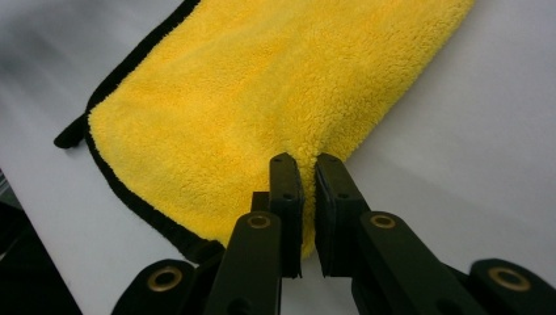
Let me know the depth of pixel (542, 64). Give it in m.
approx. 0.127 m
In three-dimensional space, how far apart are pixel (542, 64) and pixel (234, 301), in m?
approx. 0.163 m
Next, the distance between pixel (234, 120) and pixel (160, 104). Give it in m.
approx. 0.057 m
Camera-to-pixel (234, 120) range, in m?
approx. 0.139 m
